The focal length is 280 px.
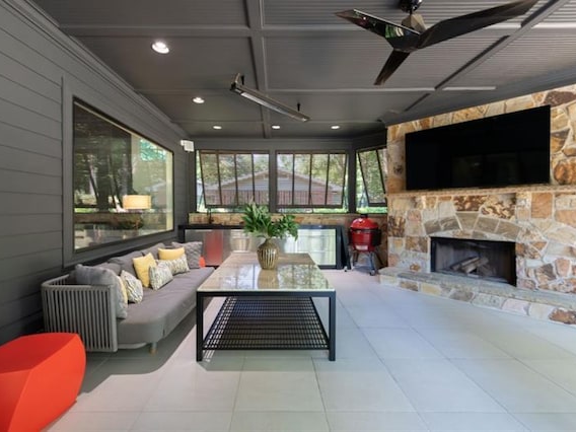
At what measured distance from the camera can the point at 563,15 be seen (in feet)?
7.38

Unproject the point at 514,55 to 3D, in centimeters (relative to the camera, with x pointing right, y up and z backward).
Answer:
(233, 165, -284)

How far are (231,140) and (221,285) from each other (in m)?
4.42

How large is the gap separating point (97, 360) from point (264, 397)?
1.56 meters

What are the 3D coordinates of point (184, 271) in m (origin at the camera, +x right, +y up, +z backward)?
(-1.47, -0.78, -3.91)

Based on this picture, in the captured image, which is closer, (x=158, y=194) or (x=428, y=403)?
(x=428, y=403)

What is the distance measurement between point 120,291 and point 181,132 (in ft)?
13.4

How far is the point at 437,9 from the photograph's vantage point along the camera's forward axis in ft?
7.14

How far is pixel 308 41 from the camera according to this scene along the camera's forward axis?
2.55 m

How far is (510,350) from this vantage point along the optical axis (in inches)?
102

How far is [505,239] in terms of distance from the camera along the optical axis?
12.5ft

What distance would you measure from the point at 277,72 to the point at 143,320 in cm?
286

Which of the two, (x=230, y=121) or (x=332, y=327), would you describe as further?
(x=230, y=121)

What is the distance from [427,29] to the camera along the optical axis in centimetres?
194

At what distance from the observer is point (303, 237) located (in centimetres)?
592

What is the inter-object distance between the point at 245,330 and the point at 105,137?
2.81m

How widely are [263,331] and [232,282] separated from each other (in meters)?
0.67

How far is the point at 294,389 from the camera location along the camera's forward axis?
2.01 metres

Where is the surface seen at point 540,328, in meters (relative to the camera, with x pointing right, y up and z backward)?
(2.79, -1.24, -3.06)

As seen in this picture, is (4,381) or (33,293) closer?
(4,381)

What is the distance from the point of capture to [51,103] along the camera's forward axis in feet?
8.06

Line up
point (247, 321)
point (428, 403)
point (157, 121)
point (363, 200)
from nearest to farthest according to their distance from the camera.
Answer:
point (428, 403) → point (247, 321) → point (157, 121) → point (363, 200)

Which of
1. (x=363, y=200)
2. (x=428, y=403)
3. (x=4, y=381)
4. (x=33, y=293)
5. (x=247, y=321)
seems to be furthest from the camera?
(x=363, y=200)
